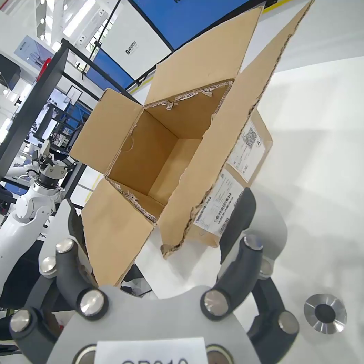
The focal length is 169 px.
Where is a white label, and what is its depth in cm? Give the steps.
Position in the image: (150, 350)
Edges: (96, 350), (205, 350)
Span in pixels = 205 − 96 = 109 px
True span ≈ 3.5 cm
Depth = focal length × true span / span in pixels = 169 × 3.5 / 109 = 5.4 cm
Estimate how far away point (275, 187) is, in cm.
27.5
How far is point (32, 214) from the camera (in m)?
0.59
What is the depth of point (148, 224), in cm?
22.6
